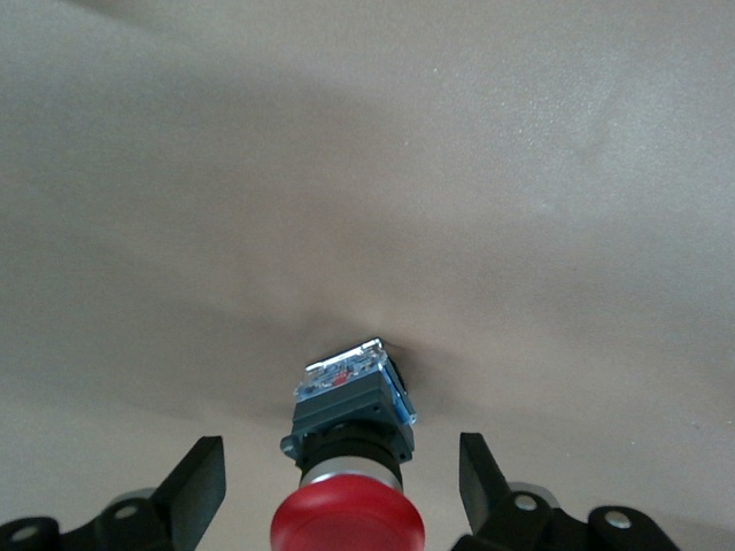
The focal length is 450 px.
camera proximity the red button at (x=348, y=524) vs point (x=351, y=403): The red button at (x=348, y=524).
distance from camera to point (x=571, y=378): 182 millimeters.
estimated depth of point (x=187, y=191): 153 millimeters.
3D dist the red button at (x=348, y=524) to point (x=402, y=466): 98 millimeters.
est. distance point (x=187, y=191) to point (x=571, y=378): 164 millimeters.
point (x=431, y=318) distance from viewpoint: 172 millimeters.
